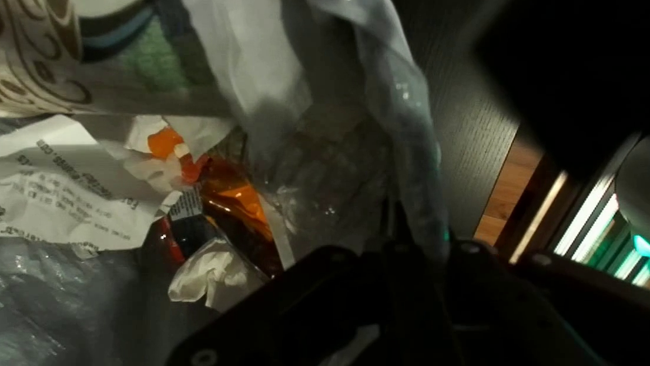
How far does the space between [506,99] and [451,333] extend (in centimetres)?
41.3

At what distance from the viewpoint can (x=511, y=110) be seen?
452mm

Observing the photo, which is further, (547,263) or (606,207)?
(606,207)

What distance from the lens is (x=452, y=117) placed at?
46.7 centimetres

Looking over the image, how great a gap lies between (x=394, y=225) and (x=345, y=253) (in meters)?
0.035

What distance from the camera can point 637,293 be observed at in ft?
0.341

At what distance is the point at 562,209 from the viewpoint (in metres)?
0.519

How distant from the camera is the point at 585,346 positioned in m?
0.079

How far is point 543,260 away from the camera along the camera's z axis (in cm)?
11.7

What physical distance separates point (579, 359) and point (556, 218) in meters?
0.513

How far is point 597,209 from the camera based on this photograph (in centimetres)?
49.8

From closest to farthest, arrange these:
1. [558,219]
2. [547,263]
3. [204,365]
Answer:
[204,365]
[547,263]
[558,219]

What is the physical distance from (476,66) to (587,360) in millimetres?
403

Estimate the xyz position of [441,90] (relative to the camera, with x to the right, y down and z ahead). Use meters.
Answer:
(0.123, -0.098, 0.453)

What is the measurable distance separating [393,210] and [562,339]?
0.081 metres

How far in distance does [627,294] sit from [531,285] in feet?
0.080

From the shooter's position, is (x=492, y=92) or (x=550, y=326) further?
(x=492, y=92)

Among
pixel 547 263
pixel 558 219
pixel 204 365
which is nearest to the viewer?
pixel 204 365

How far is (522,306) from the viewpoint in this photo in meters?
0.093

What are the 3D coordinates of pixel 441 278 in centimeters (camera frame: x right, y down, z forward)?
(3.5, 2.8, 12.7)

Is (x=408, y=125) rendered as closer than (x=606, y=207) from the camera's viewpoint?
Yes

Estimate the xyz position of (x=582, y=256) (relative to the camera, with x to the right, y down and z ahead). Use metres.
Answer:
(0.320, 0.091, 0.531)

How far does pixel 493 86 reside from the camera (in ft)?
1.444
